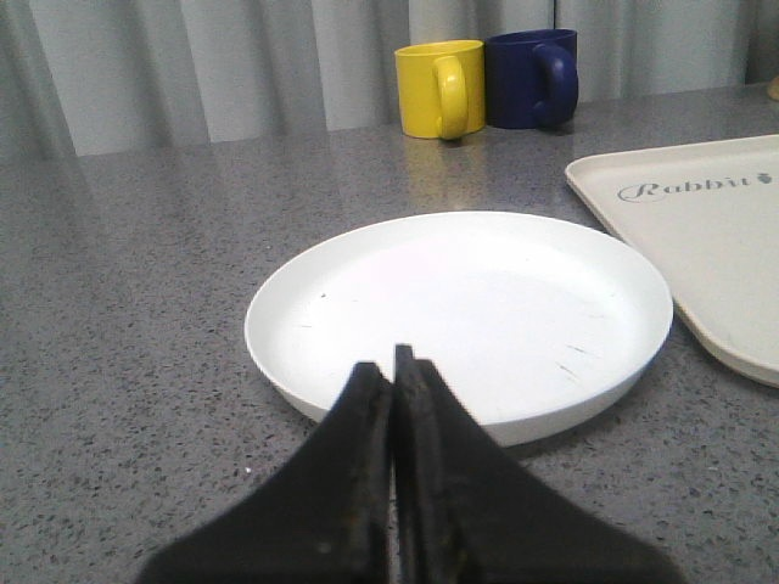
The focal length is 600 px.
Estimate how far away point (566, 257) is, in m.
0.313
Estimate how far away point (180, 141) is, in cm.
69.9
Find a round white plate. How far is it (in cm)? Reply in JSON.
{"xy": [463, 310], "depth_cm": 28.9}
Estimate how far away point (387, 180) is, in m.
0.491
